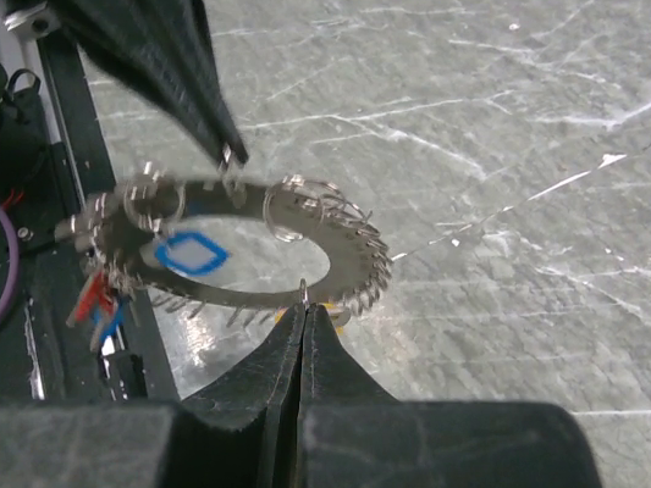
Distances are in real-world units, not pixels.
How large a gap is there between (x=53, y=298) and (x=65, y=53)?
0.30m

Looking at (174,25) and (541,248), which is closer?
(174,25)

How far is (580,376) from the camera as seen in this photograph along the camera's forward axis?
1.146 feet

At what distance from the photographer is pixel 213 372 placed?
37.6 cm

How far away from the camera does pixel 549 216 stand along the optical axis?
406 mm

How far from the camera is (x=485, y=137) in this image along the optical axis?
0.45 meters

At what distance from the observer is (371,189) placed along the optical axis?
0.43 meters

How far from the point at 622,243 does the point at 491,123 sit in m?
0.15

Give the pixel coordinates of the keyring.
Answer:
[353,258]

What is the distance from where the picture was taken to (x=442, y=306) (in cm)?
38.1

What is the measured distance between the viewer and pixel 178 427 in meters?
0.04

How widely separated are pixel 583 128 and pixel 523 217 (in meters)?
0.11

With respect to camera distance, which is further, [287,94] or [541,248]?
[287,94]

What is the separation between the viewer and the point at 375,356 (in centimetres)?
36.9

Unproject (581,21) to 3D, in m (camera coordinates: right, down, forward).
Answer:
(0.263, -0.229, 0.494)

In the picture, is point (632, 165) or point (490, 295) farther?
point (632, 165)

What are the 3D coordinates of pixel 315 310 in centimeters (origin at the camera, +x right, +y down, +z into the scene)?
(-0.3, 1.9, 13.5)

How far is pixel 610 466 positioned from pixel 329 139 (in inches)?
13.57
